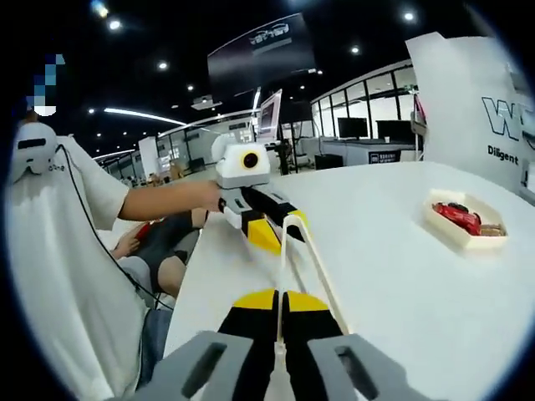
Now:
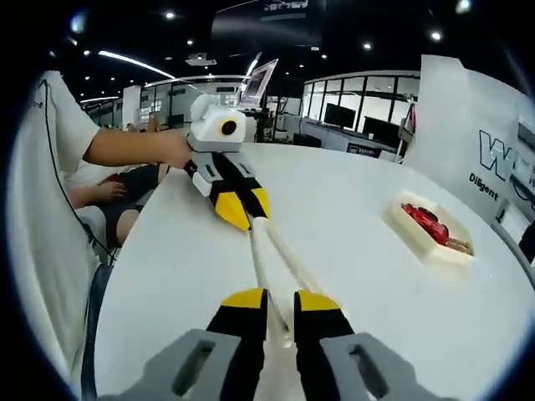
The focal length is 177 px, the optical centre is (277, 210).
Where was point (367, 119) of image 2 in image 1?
[379, 122]
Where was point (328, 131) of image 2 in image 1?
[346, 146]
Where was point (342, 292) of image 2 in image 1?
[389, 302]
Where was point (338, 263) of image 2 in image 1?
[382, 277]
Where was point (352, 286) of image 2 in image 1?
[397, 294]
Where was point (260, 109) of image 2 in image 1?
[279, 142]
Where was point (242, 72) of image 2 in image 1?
[248, 106]
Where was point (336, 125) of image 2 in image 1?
[352, 138]
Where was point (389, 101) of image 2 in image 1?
[393, 98]
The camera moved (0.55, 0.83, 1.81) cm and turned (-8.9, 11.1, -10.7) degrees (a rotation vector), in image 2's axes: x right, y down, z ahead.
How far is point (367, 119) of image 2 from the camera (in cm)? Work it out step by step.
Same point in image 1: (379, 122)
Lens distortion: too large to triangulate
Estimated depth ≈ 267.4 cm
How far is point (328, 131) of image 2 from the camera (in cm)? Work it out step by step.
Same point in image 1: (346, 146)
Lens distortion: too large to triangulate
Estimated depth ≈ 224.0 cm
